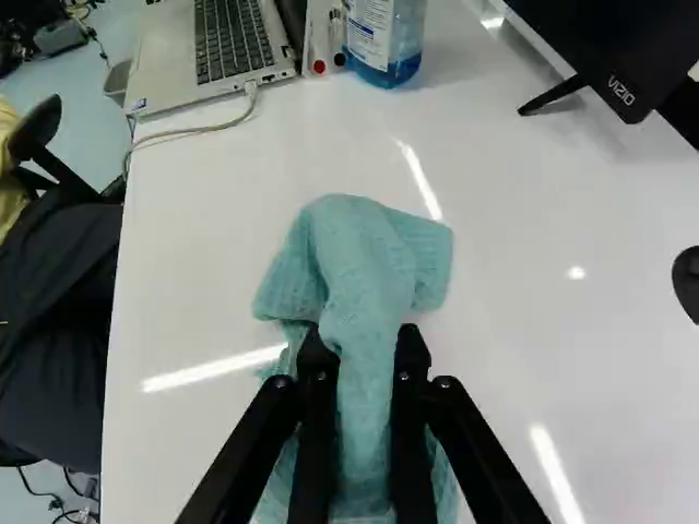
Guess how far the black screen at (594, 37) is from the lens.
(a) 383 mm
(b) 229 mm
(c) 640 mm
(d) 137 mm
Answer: (b)
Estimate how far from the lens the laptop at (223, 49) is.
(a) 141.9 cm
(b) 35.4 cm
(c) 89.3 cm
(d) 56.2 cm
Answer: (b)
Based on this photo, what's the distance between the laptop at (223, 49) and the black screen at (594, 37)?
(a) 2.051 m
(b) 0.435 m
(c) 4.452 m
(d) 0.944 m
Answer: (b)
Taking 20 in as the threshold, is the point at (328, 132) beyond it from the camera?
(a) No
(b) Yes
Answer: (a)
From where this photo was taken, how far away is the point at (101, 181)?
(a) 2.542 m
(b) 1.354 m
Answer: (b)
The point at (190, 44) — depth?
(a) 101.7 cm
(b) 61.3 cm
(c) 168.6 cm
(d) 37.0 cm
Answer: (d)
